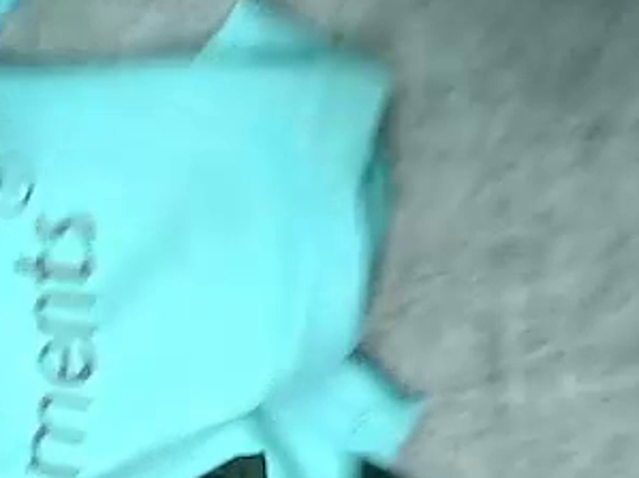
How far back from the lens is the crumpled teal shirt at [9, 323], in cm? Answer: The z-distance from the camera to the crumpled teal shirt at [9, 323] is 22 cm.
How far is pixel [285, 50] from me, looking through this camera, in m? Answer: From the viewpoint of this photo, pixel [285, 50] is 0.21 m away.
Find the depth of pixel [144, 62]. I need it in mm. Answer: The depth of pixel [144, 62] is 208 mm.
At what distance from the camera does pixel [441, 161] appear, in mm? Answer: Pixel [441, 161] appears at a camera distance of 216 mm.
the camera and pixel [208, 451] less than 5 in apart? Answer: nope
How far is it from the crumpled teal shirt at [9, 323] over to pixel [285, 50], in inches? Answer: Measured point to point, the crumpled teal shirt at [9, 323] and pixel [285, 50] are 3 in apart.
